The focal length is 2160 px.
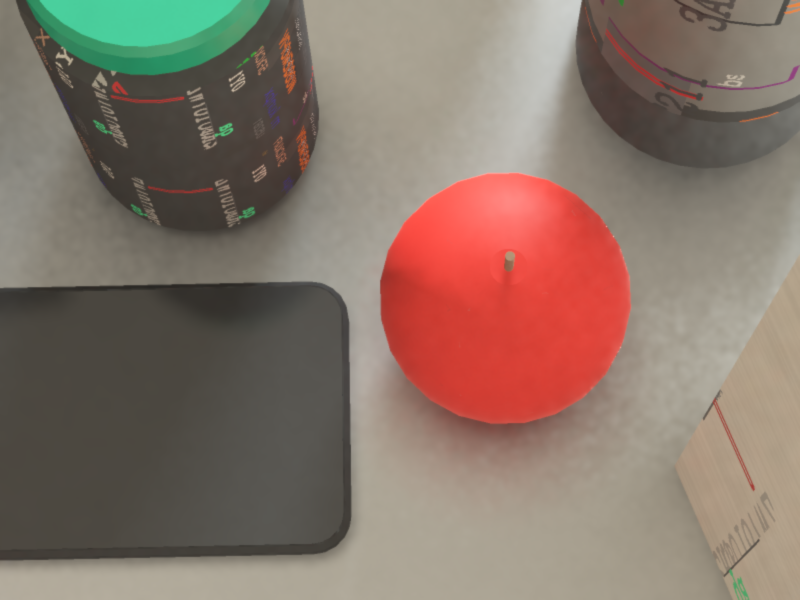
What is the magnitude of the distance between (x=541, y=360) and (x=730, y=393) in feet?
0.23

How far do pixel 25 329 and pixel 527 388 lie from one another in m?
0.15

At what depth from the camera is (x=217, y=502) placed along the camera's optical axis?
600mm

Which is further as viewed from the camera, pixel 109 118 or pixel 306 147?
pixel 306 147

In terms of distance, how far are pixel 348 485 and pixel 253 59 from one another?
138 mm

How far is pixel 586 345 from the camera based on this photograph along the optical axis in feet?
1.86

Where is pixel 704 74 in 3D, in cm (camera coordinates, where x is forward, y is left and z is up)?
(56.2, -7.9, 5.9)

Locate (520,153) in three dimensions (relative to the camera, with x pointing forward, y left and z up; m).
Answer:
(0.634, -0.035, 0.043)

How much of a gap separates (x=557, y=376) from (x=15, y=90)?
0.19 m

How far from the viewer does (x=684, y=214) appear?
629 mm

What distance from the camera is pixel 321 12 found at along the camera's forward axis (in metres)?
0.65

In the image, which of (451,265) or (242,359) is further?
(242,359)

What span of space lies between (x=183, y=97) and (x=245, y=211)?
3.92 inches

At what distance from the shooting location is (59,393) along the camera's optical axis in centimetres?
60.9

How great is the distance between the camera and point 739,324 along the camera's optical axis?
620 mm

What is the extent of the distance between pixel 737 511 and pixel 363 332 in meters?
0.13

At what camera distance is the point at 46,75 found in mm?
642

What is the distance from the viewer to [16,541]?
0.60m

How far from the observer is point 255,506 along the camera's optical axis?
0.60 m

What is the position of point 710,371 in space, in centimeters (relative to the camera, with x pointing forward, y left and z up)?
(61.6, -8.8, -2.0)
